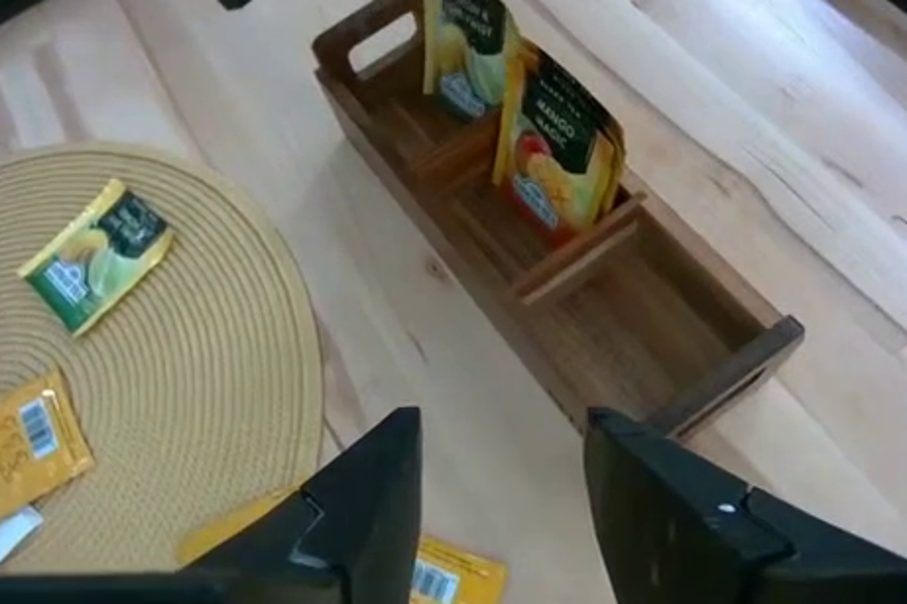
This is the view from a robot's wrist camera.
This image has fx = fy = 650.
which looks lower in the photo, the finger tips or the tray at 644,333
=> The finger tips
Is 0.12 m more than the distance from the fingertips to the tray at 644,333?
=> No
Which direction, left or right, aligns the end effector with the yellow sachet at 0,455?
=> Left
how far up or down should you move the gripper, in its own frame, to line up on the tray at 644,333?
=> Down by 0.042 m
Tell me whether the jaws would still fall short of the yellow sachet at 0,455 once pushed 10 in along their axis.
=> No
